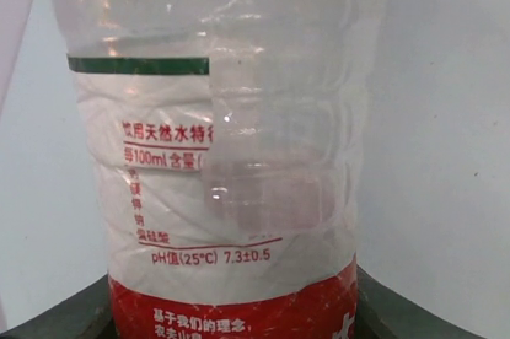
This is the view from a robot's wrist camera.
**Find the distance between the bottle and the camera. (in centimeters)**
About 7.7 cm.

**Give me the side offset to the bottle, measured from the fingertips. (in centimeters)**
Left by 0.5 cm.

